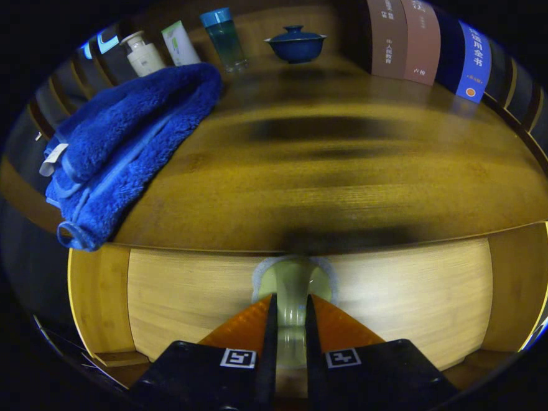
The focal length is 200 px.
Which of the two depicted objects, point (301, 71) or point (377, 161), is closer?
point (377, 161)

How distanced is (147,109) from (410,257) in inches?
10.60

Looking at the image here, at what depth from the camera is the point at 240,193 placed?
0.102 meters

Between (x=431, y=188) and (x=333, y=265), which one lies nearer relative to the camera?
(x=431, y=188)

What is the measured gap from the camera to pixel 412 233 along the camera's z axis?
7.2 cm

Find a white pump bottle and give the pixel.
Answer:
(143,54)

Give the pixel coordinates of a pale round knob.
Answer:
(292, 289)

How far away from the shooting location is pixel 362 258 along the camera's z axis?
0.583 feet

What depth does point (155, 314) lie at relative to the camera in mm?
189

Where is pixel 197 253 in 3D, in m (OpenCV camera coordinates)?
(-0.089, 0.062, 0.218)

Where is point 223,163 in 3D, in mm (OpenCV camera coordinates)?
(-30, -29, 116)

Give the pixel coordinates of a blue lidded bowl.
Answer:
[296, 43]

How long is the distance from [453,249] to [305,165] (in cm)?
20.5

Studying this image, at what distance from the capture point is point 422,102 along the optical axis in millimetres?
119

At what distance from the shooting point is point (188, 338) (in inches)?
6.68

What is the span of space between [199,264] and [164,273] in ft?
0.184

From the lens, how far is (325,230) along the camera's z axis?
82 mm

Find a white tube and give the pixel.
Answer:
(180, 43)

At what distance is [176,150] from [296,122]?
89mm

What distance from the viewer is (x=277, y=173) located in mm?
103

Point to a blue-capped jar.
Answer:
(226, 40)

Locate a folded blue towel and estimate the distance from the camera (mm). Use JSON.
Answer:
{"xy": [127, 146], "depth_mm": 106}

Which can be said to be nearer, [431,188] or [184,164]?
[431,188]
